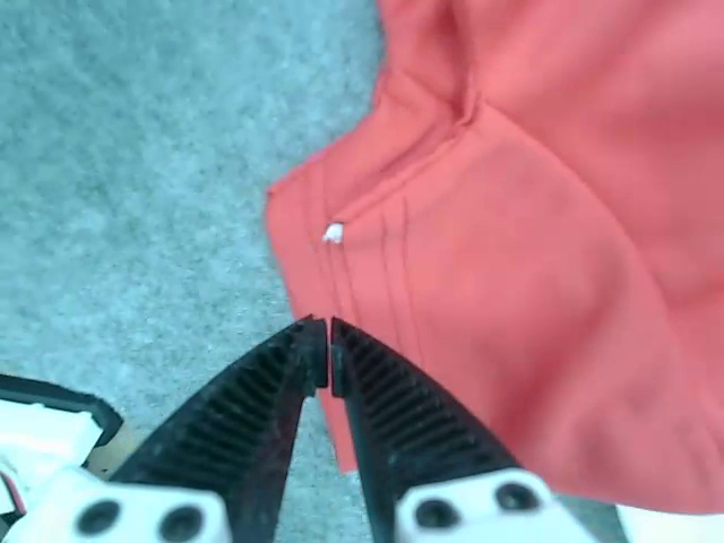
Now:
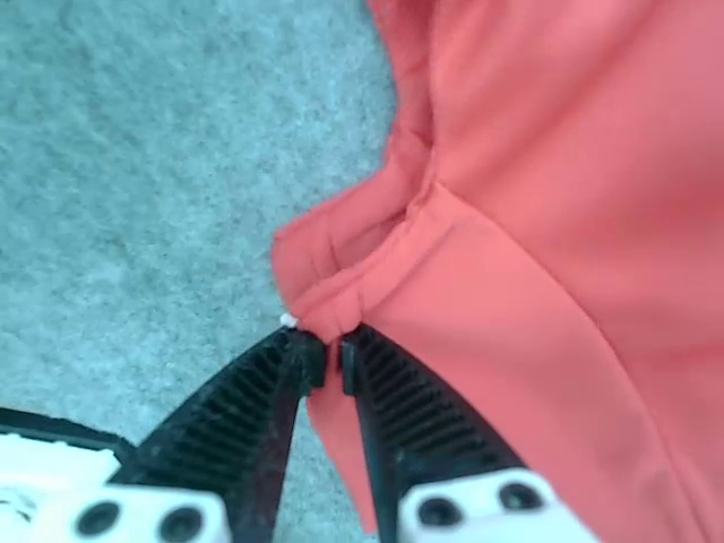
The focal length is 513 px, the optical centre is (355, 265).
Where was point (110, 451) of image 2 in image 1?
[88, 414]
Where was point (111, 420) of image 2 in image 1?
[89, 380]
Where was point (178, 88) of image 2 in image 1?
[163, 28]
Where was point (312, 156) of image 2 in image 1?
[296, 101]
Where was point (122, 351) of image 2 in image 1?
[103, 305]
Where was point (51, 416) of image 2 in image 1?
[29, 378]
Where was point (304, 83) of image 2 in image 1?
[289, 23]
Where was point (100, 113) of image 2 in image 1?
[85, 52]
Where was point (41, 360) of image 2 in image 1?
[19, 315]
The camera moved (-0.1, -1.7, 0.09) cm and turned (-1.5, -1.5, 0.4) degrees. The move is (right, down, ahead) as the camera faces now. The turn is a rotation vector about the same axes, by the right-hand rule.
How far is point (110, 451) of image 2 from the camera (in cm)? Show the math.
Same point in image 1: (88, 414)
Lens distortion: small
Without the rotation = (88, 414) rotated by (1.5, 1.5, -0.4) degrees = (108, 399)
Shift in y = 399 - 451 = -52 px
Pixels from centre = 399 - 265 = 134 px
Depth = (focal length * move down - pixels from centre * move ahead) / shift = (513 * (-1.7) - 134 * 0.09) / (-52) = (-872.1 - 12.06) / (-52) = -884.16 / (-52) = 17.0 cm
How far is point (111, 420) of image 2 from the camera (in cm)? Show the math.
Same point in image 1: (89, 380)
Lens distortion: small
Without the rotation = (89, 380) rotated by (1.5, 1.5, -0.4) degrees = (108, 366)
Shift in y = 366 - 420 = -54 px
Pixels from centre = 366 - 265 = 101 px
Depth = (focal length * move down - pixels from centre * move ahead) / shift = (513 * (-1.7) - 101 * 0.09) / (-54) = (-872.1 - 9.09) / (-54) = -881.19 / (-54) = 16.3 cm
